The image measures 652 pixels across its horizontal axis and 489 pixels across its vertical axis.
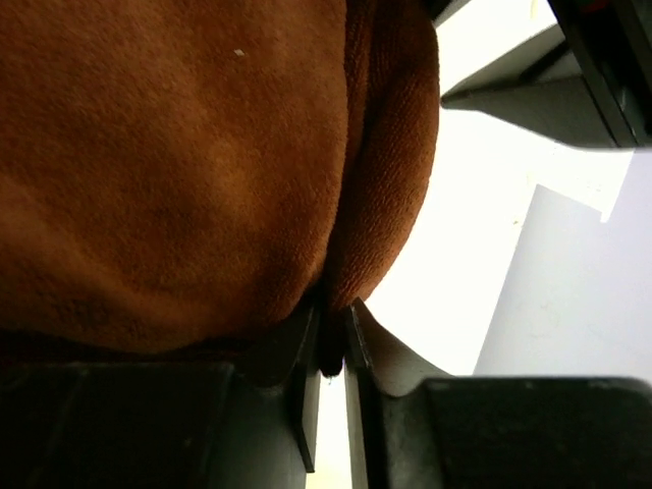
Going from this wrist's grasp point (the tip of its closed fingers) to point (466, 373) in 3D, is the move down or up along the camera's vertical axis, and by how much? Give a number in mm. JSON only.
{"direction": "down", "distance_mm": 141}

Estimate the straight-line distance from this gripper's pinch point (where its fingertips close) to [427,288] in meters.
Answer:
0.154

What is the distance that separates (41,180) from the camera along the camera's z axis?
7.2cm

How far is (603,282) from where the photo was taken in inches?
24.33

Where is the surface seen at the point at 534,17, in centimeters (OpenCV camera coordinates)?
(18.0, -20.9, 35.5)

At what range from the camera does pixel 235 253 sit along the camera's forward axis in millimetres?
112

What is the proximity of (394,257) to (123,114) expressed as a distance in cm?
9.4

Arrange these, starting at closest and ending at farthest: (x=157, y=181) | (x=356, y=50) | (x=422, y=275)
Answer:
1. (x=157, y=181)
2. (x=356, y=50)
3. (x=422, y=275)

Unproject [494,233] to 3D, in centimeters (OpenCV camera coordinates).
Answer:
(18.4, -2.0, 45.7)

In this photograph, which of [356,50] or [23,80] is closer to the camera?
[23,80]

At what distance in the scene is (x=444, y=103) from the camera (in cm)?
15.0

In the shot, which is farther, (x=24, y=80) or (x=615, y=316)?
(x=615, y=316)

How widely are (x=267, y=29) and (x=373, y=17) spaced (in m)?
0.043

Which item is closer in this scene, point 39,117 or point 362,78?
point 39,117

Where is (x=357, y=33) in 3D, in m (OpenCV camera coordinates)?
(0.007, -0.066, 0.121)

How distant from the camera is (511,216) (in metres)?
0.529

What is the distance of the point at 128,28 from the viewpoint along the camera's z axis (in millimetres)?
75

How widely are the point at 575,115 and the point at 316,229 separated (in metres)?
0.074

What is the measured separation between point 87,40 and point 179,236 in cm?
4.4

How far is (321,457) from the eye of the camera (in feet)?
0.650

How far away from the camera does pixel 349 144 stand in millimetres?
133

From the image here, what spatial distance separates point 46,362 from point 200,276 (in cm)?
3.8

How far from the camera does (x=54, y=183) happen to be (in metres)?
0.074

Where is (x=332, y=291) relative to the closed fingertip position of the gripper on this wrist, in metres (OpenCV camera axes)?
(0.001, -0.004, -0.015)

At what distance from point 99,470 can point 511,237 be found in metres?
0.610

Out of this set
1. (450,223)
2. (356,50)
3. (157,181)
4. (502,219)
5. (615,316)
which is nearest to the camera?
(157,181)

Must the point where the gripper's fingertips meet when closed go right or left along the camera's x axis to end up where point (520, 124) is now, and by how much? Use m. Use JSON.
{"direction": "right", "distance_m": 0.054}
